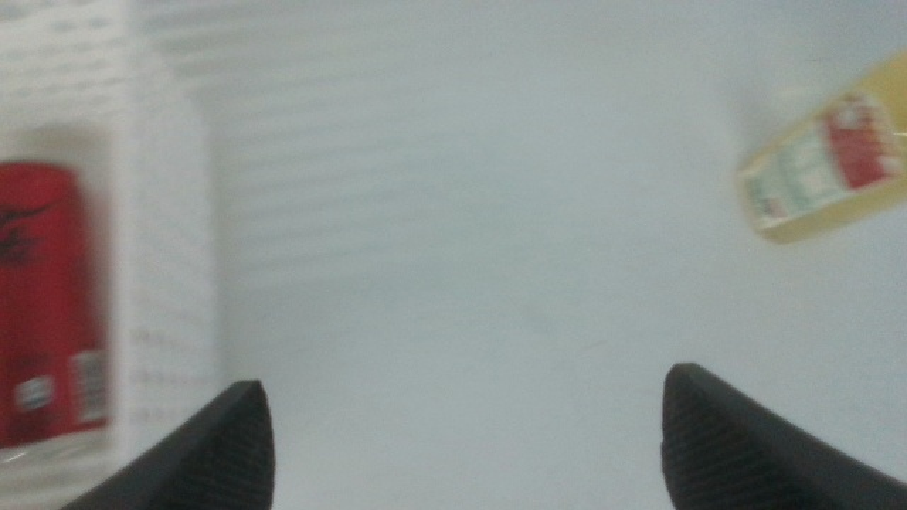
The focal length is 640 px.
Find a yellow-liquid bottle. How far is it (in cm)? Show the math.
Pixel: (826, 176)
Edges: (813, 116), (879, 209)
Span in the image = √((879 - 813)² + (209 - 116)²) = 114 px
Physical span ≈ 5.9 cm
Distance = focal length · physical span / span in the image = 640 · 5.9 / 114 = 33.1 cm
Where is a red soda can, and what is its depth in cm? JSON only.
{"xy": [51, 354], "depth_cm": 32.7}
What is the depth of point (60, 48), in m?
0.309
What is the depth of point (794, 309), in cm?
39.0
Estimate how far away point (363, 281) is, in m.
0.395
